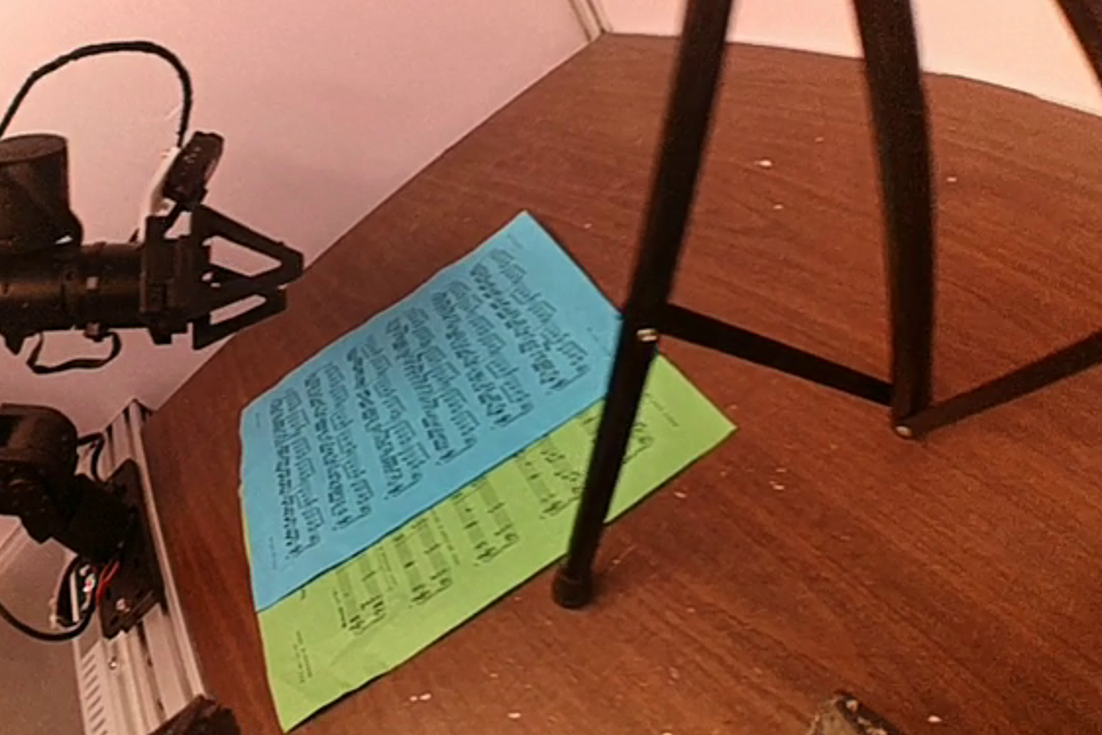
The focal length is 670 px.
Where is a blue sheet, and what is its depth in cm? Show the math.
Pixel: (472, 368)
Endpoints: (246, 521), (591, 285)
Size in pixels = √((591 - 246)² + (521 - 285)²) = 418 px
True size ≈ 29.2 cm
Depth = focal length · true size / size in pixels = 670 · 29.2 / 418 = 46.8 cm
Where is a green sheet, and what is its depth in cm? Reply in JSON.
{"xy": [407, 590], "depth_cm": 35.1}
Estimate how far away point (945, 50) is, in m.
0.42
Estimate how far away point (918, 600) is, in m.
0.23
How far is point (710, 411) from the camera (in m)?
0.34
